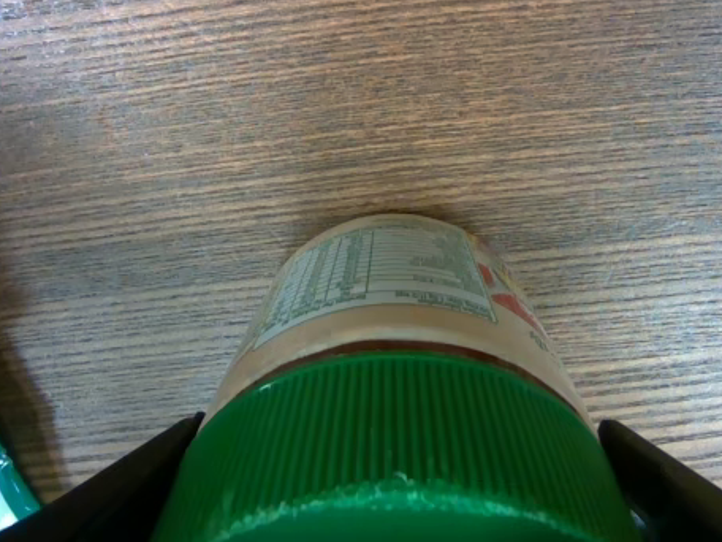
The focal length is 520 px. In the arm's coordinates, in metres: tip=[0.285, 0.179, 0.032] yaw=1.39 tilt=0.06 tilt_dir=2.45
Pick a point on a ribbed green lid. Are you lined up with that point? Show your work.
Ribbed green lid: pixel (399, 447)
Where the gripper would land: (397, 327)
Gap right in the image ≈ -0.001 m
Gap up in the image ≈ 0.027 m, after correcting for the viewing angle (in raw pixels, the point is below the landing spot)
Image right, in the arm's axes = (cos(yaw), sin(yaw)) = (cos(1.39), sin(1.39)) = (0.180, 0.984)
Image up, in the arm's axes = (-sin(yaw), cos(yaw)) = (-0.984, 0.180)
Move = gap right × image right + gap up × image up = -0.001 × (0.180, 0.984) + 0.027 × (-0.984, 0.180) = (-0.027, 0.004) m
New position = tip + move = (0.285, 0.179) + (-0.027, 0.004) = (0.258, 0.183) m
Length of the move = √((-0.027)² + 0.004²) = 0.027 m
Lined up (within 0.02 m)? 0.027 ≥ 0.02, so no
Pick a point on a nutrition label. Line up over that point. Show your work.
Nutrition label: pixel (376, 281)
Where the gripper would land: (397, 327)
Gap right in the image ≈ -0.005 m
Gap up in the image ≈ 0.031 m
Image right, in the arm's axes = (cos(yaw), sin(yaw)) = (cos(1.39), sin(1.39)) = (0.180, 0.984)
Image up, in the arm's axes = (-sin(yaw), cos(yaw)) = (-0.984, 0.180)
Move = gap right × image right + gap up × image up = -0.005 × (0.180, 0.984) + 0.031 × (-0.984, 0.180) = (-0.031, 0.001) m
New position = tip + move = (0.285, 0.179) + (-0.031, 0.001) = (0.254, 0.180) m
Length of the move = √((-0.031)² + 0.001²) = 0.031 m
Lined up to begin with (within 0.02 m)? 0.031 ≥ 0.02, so no
